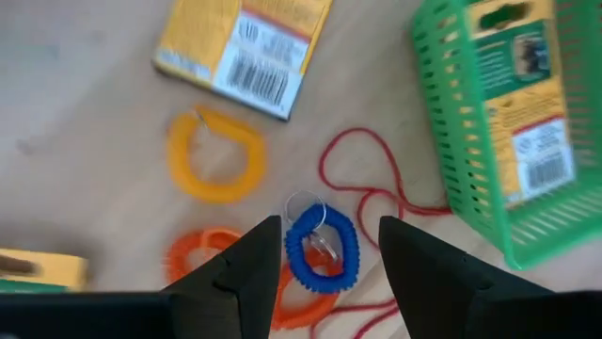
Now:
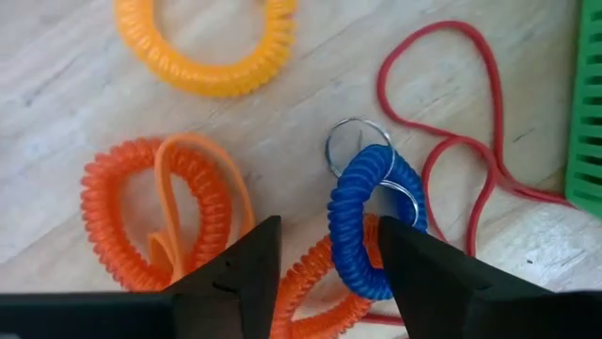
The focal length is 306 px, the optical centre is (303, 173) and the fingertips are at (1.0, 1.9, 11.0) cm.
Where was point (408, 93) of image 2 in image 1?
[338, 171]
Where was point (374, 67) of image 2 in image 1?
[316, 161]
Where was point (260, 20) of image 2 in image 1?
[246, 155]
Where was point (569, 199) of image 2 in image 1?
[452, 209]
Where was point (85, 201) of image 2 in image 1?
[166, 273]
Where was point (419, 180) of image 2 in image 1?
[348, 219]
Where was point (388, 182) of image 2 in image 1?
[325, 224]
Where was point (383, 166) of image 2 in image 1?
[319, 215]
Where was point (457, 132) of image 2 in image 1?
[374, 186]
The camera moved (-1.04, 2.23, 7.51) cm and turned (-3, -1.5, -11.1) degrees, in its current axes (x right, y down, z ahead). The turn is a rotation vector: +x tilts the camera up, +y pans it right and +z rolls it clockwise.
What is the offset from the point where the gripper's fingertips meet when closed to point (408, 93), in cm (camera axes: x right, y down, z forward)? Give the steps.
In image 1: (338, 171)
Lens distortion: small
Corrected for the turn = (338, 171) rotated by (3, 1.5, 11.1) degrees = (347, 163)
Disparity in y = 163 − 93 = 70 px
Pixels from centre = 163 − 173 = -10 px
Depth = (focal length × move down − pixels from centre × move ahead) ÷ disparity = (306 × 2.23 − (-10) × 7.51) ÷ 70 = (682.38 − (-75.1)) ÷ 70 = 757.48 ÷ 70 = 10.8 cm
Right of the camera = (x − centre x) × depth ÷ focal length = (408 − 303) × 10.8 ÷ 306 = 3.7 cm
Down from the camera = (y − centre y) × depth ÷ focal length = (93 − 173) × 10.8 ÷ 306 = -2.8 cm
From the fingertips = (right, down, depth) − fingertips = (3.7, -2.8, 10.8) − (1.0, 1.9, 11.0) = (2.7, -4.7, -0.2) cm
Is that point where the fingertips would close? no
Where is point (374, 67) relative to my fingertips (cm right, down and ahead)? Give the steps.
In image 1: (316, 161)
Lens distortion: small
Corrected for the turn = (316, 161) rotated by (3, 1.5, 11.1) degrees = (328, 148)
Disparity in y = 148 − 67 = 81 px
Pixels from centre = 148 − 173 = -25 px
Depth = (focal length × move down − pixels from centre × move ahead) ÷ disparity = (306 × 2.23 − (-25) × 7.51) ÷ 81 = (682.38 − (-187.75)) ÷ 81 = 870.13 ÷ 81 = 10.7 cm
Right of the camera = (x − centre x) × depth ÷ focal length = (374 − 303) × 10.7 ÷ 306 = 2.5 cm
Down from the camera = (y − centre y) × depth ÷ focal length = (67 − 173) × 10.7 ÷ 306 = -3.7 cm
From the fingertips = (right, down, depth) − fingertips = (2.5, -3.7, 10.7) − (1.0, 1.9, 11.0) = (1.5, -5.6, -0.3) cm
Is that point where the fingertips would close? no
